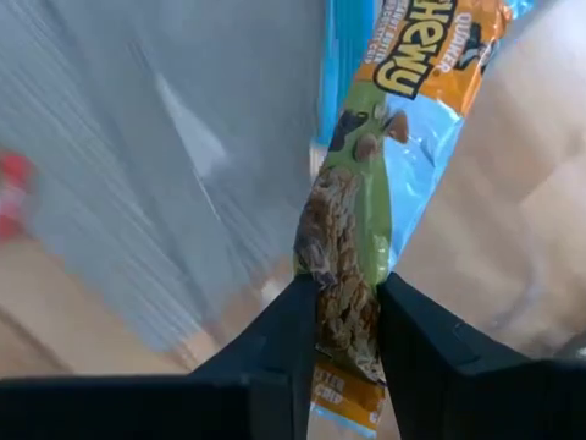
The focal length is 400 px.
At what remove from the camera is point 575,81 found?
0.209 metres

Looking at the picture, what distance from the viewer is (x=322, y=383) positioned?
9.5cm

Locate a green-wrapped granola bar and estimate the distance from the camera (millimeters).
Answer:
(350, 262), 94 millimeters

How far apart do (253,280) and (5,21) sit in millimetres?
153

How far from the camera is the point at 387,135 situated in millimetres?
99

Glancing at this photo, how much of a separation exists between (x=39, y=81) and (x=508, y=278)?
0.809ft

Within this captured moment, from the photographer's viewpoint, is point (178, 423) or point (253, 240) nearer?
point (178, 423)

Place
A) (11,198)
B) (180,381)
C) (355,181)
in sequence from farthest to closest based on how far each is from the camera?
(11,198)
(355,181)
(180,381)

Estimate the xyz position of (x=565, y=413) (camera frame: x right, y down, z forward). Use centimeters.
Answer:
(2.5, 1.8, 3.5)

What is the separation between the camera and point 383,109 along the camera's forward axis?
102 millimetres

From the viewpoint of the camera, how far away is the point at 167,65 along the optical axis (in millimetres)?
179

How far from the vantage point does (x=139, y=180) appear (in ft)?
0.594

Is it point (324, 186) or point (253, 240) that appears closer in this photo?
point (324, 186)

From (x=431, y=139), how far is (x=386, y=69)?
2.3 centimetres

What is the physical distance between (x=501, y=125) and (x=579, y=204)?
0.066 m

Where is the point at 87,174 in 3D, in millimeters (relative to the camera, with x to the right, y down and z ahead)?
(-91, -20, 178)

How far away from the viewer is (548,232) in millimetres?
213

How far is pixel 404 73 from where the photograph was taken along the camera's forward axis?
0.104 meters
